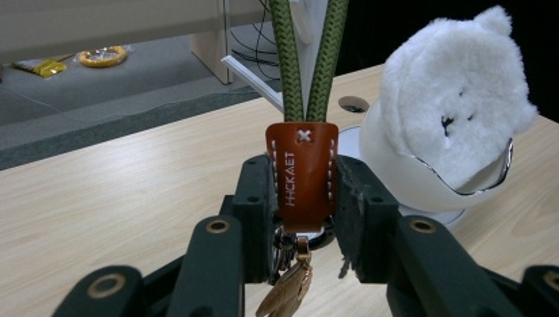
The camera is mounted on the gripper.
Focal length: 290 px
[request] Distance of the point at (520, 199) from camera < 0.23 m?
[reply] Nope.
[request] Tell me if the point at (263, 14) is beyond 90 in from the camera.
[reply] Nope.
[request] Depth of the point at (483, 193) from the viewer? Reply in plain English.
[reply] The point at (483, 193) has a depth from the camera of 24.4 cm.
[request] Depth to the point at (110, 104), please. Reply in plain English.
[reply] The depth of the point at (110, 104) is 156.5 cm.
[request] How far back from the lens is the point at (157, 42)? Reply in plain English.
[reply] The distance from the camera to the point at (157, 42) is 217.9 cm.
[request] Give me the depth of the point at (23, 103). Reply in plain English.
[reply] Relative to the camera, the point at (23, 103) sits at a depth of 151.2 cm.
